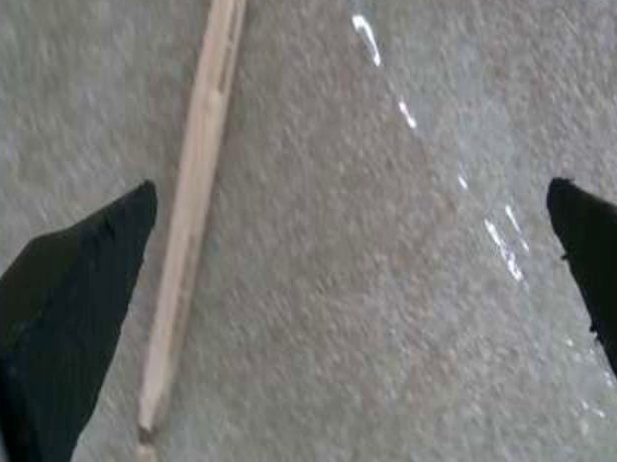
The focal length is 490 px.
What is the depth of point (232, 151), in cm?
22.2
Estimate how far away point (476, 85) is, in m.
0.230
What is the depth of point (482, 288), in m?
0.239
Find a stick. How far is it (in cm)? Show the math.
Pixel: (174, 323)
Endpoints: (184, 138), (219, 144)
Size in pixels = sqrt((219 - 184)**2 + (144 - 138)**2) = 36 px
Actual size ~ 1.5 cm
Depth = focal length * actual size / size in pixels = 490 * 1.5 / 36 = 20.4 cm
